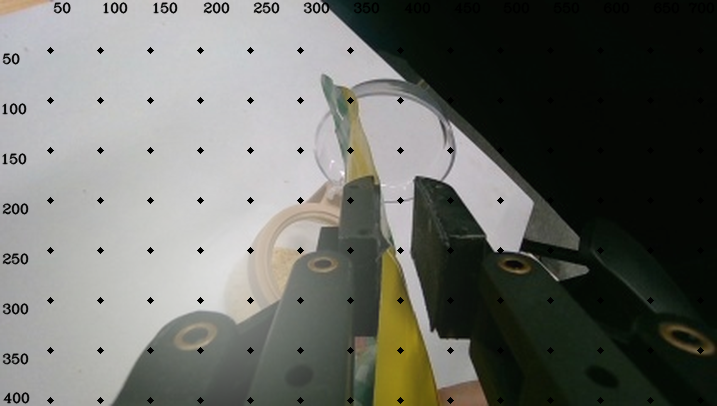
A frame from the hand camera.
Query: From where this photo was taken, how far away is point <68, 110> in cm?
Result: Around 27.5 centimetres.
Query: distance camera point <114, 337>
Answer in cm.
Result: Somewhere near 23.3 centimetres.
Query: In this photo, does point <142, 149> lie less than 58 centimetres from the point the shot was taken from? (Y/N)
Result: Y
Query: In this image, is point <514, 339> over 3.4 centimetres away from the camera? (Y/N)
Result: Y
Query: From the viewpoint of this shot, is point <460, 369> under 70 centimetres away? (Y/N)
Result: Y
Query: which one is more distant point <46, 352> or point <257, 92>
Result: That's point <257, 92>.
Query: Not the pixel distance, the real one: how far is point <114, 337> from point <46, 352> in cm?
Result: They're about 3.3 centimetres apart.
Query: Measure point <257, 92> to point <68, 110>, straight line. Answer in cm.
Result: Roughly 15.5 centimetres in a straight line.
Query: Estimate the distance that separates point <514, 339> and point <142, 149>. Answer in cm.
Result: Looks like 30.8 centimetres.
